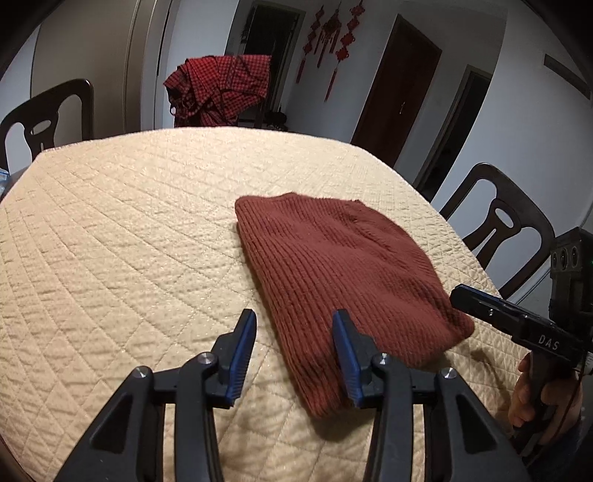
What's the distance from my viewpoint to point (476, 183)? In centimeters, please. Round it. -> Somewhere near 62 centimeters.
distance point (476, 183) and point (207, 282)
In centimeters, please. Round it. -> It comes to 93 centimeters.
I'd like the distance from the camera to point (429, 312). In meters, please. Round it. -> 0.16 meters.
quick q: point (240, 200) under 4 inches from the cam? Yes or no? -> no
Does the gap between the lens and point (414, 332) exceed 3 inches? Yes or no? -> yes
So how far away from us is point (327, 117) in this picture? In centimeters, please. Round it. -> About 228 centimeters from the camera.
